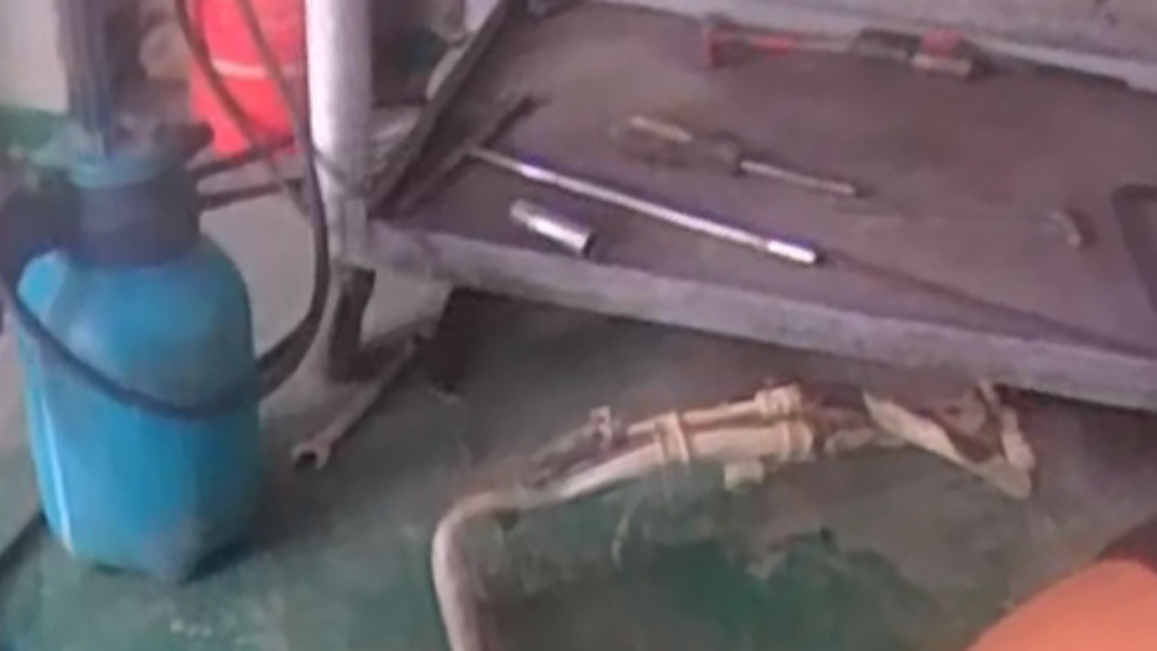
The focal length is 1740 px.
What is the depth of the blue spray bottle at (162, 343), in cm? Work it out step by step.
Endpoints: (128, 139), (159, 580)
Physical size ≈ 26.0 cm
Size in pixels = √((159 − 128)² + (580 − 139)²) = 442 px
Depth = focal length × physical size / size in pixels = 1740 × 26.0 / 442 = 102.4 cm
